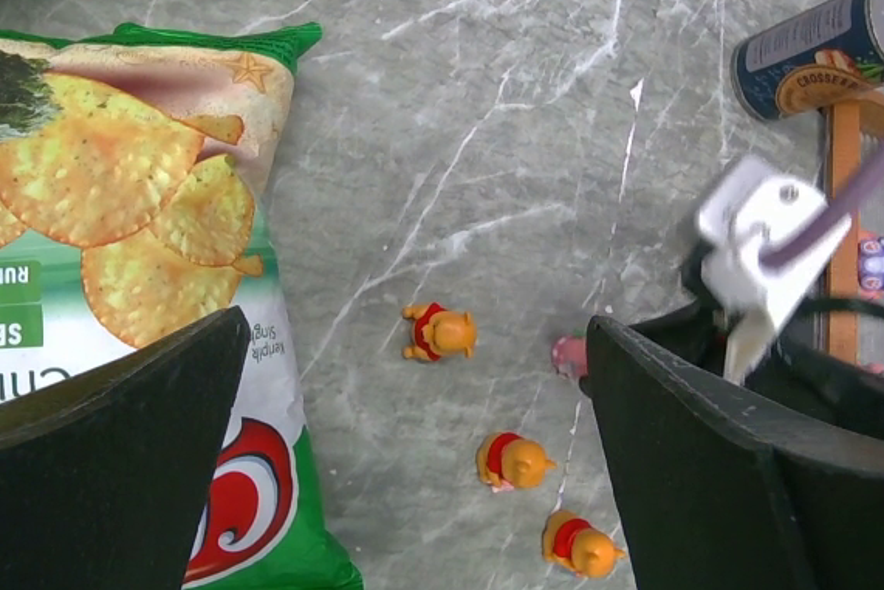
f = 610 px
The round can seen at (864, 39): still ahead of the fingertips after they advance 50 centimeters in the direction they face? No.
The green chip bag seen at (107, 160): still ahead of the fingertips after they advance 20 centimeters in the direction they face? No.
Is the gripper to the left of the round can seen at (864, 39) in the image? Yes.
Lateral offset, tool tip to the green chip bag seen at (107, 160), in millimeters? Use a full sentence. With respect to the gripper tips, the lateral displacement of the green chip bag seen at (107, 160) is 114 millimeters to the left.
